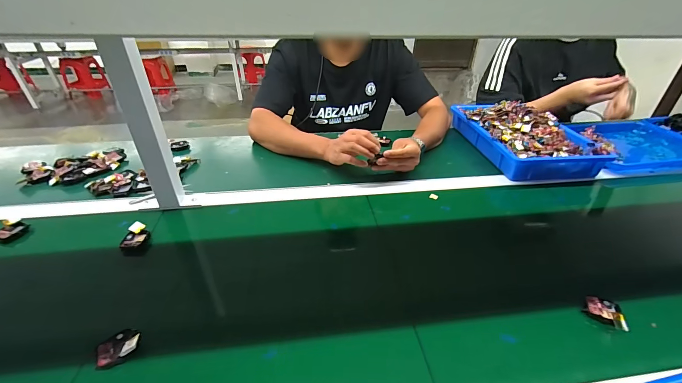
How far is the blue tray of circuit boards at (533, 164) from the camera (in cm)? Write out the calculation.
Endpoints: (451, 114), (616, 156)
True size ≈ 45.8 cm
Size in the image = √((616 - 451)² + (156 - 114)²) = 170 px
Focal length ≈ 310 px
Distance from the camera = focal length · true size / size in the image = 310 · 45.8 / 170 = 83.5 cm
